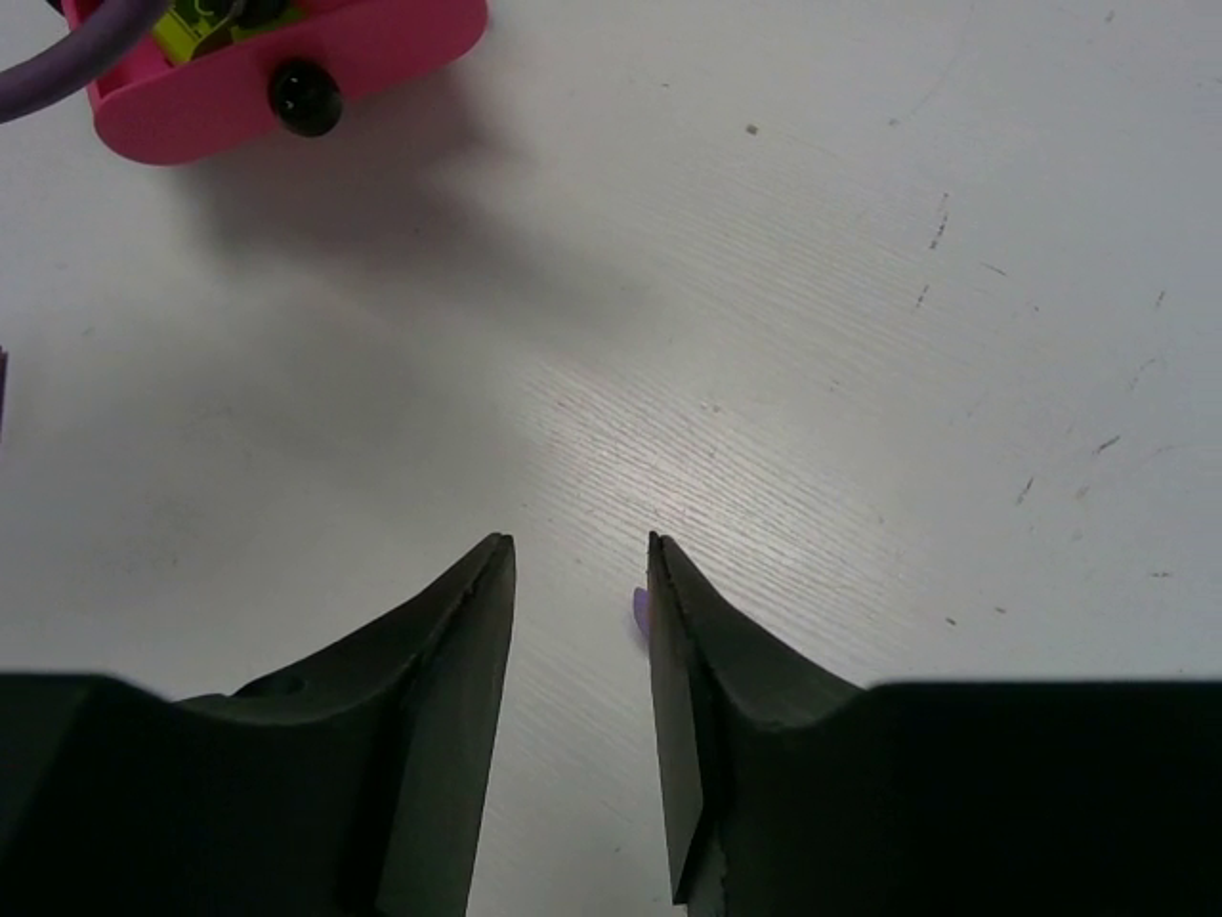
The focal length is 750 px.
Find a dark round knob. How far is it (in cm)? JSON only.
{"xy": [302, 94], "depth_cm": 31.6}
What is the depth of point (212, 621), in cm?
35.4
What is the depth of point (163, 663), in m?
0.351
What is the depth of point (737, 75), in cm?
40.5
